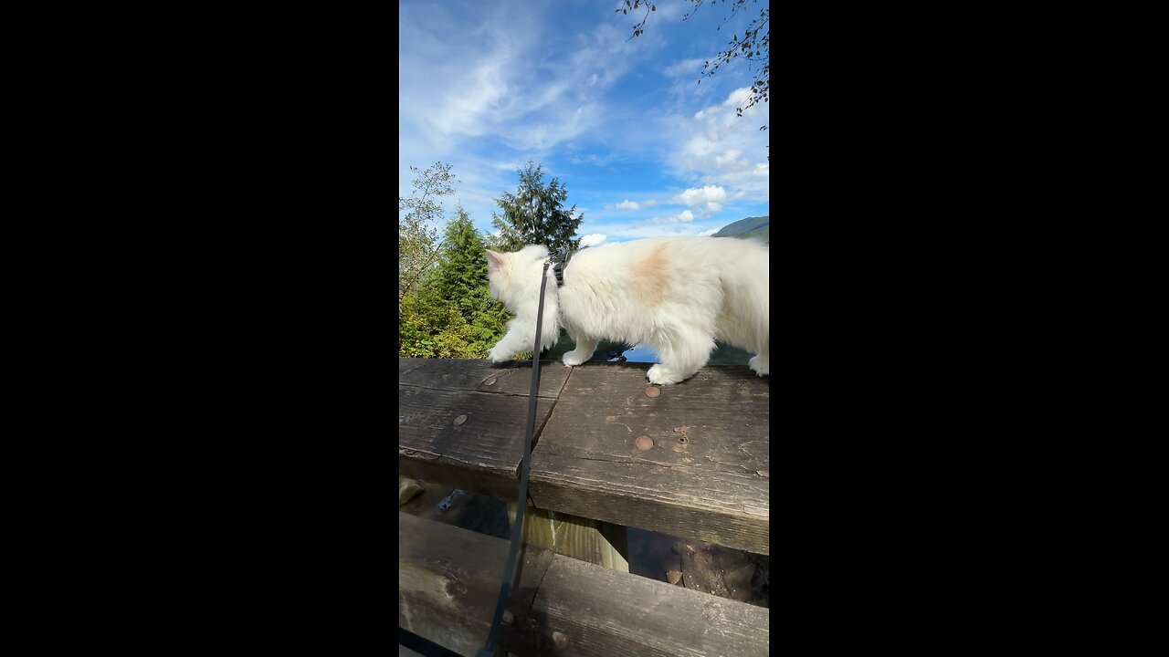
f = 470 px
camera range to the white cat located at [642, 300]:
80.0 centimeters
